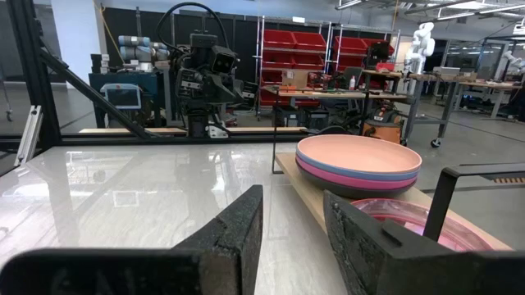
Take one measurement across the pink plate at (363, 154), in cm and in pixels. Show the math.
True size ~ 19.0 cm
Opposite edges: (297, 144), (421, 162)
Apparent size = sqrt((421 - 297)**2 + (162 - 144)**2) = 125 px
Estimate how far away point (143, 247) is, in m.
0.33
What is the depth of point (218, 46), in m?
0.58
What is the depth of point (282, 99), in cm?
335.7
